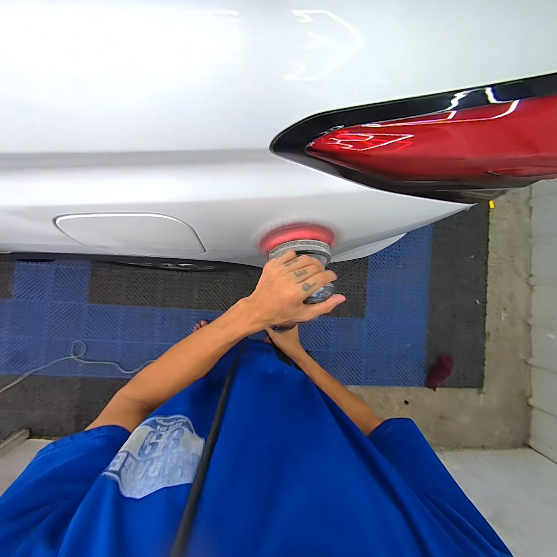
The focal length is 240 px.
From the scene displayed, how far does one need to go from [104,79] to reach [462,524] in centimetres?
106.5

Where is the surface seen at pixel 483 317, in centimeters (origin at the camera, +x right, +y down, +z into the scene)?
(132.7, 25.0, 156.8)

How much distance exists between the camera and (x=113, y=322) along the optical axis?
1.40 metres

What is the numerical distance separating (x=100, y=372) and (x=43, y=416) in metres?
0.39

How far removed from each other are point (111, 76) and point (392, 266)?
5.009 feet

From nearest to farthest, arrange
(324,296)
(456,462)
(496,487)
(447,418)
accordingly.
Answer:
(324,296), (496,487), (456,462), (447,418)

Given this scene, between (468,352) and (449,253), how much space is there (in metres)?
0.63

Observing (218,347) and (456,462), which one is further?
(456,462)

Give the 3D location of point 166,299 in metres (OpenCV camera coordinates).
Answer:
(-0.651, 0.125, 1.411)

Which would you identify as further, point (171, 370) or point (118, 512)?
point (171, 370)

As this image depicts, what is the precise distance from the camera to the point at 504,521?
97.2 centimetres

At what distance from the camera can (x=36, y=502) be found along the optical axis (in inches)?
6.73

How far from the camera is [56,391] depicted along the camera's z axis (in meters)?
1.37

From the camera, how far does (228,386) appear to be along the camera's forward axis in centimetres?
32.0

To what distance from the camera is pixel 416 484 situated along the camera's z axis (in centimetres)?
26.2

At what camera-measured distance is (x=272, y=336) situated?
59.9 centimetres

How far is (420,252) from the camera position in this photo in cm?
153.1

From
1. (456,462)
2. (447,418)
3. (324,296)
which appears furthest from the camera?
(447,418)

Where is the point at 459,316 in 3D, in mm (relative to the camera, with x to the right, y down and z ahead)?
(1131, 239, 1512)

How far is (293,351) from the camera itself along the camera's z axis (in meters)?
0.58

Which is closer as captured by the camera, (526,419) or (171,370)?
(171,370)

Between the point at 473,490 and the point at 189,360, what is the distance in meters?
1.52

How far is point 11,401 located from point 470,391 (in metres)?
2.77
